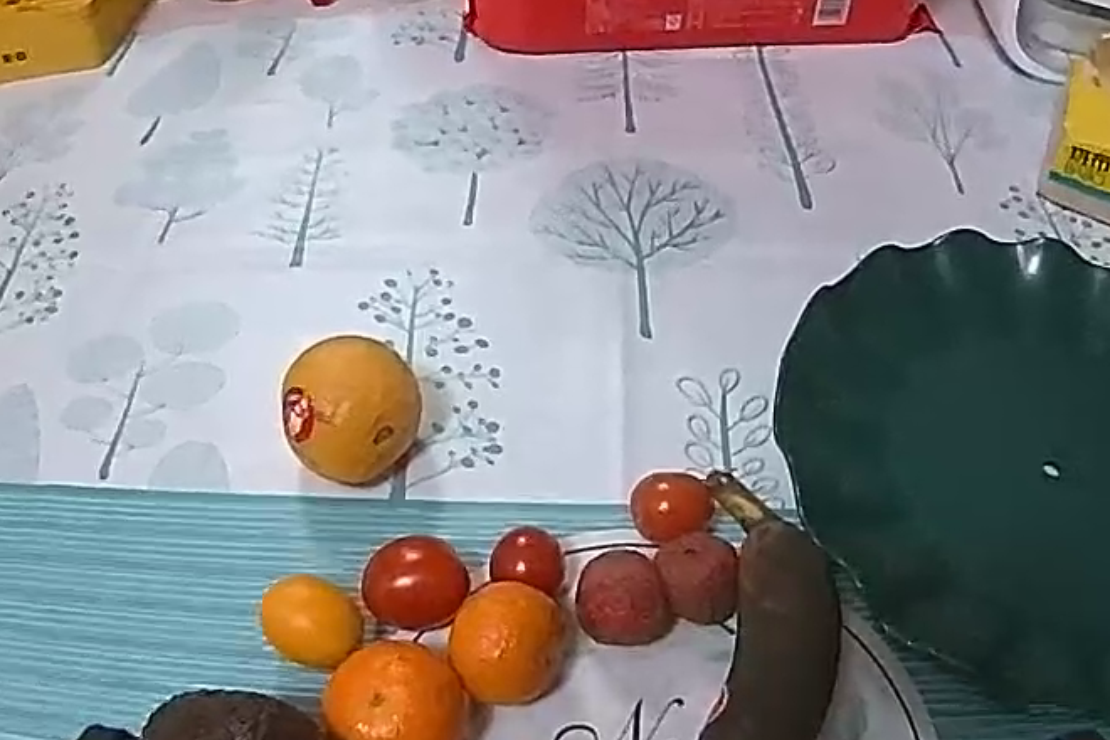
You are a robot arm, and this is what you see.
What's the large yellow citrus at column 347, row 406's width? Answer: roughly 5.2cm
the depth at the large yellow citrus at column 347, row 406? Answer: Somewhere near 35.6cm.
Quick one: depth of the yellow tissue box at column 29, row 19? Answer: The camera is 55.4cm from the yellow tissue box at column 29, row 19.
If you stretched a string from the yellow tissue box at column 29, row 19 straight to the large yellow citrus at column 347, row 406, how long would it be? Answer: Looks like 42.4cm.
